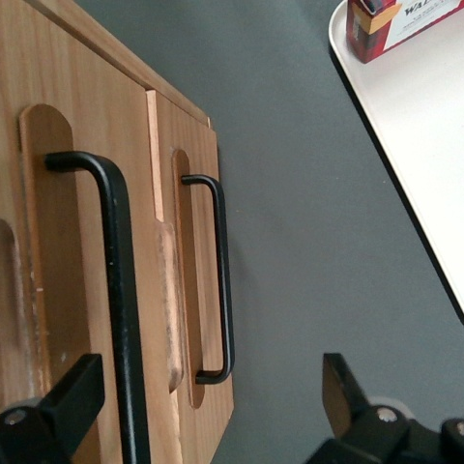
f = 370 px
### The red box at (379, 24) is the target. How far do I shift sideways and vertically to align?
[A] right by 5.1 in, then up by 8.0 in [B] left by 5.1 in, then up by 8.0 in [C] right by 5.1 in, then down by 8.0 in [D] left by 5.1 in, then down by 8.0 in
[A] right by 5.1 in, then up by 8.0 in

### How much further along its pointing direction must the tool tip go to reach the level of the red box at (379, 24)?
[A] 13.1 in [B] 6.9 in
[B] 6.9 in

